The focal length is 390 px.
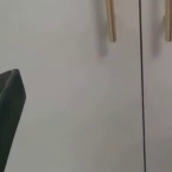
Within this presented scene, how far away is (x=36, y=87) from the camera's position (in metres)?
0.673

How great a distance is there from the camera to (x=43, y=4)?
0.571 metres

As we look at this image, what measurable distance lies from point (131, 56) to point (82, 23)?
0.309 ft

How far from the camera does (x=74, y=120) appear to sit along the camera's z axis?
715mm

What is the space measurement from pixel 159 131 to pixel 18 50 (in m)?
0.294

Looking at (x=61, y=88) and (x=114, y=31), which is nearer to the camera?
(x=114, y=31)

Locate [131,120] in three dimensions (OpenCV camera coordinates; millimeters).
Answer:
(83, 64, 701)

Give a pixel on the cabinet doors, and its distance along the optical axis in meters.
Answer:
[141,57], 0.612 meters

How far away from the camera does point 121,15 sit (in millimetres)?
568

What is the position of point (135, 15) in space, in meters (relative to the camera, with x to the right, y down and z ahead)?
(0.074, -0.103, 0.565)

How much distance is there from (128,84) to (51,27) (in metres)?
0.160

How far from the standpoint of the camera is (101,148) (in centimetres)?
75.9

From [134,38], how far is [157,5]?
0.214 ft

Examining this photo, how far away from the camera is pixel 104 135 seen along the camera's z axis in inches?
28.86

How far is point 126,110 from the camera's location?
2.255 feet

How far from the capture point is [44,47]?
24.41 inches
